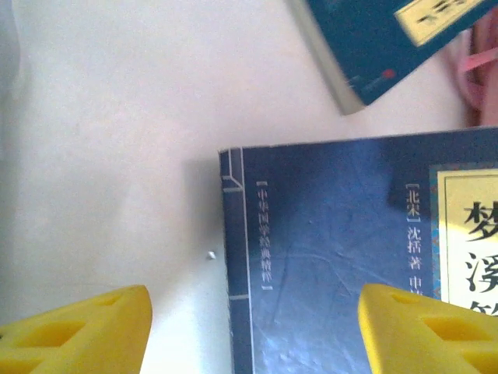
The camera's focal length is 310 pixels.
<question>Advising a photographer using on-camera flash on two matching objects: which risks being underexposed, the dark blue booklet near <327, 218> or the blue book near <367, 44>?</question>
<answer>the blue book</answer>
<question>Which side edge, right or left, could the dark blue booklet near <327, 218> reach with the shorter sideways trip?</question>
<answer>right</answer>
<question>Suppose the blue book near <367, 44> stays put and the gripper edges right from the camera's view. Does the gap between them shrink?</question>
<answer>yes</answer>
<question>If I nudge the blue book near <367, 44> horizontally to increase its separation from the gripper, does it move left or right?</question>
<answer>right</answer>
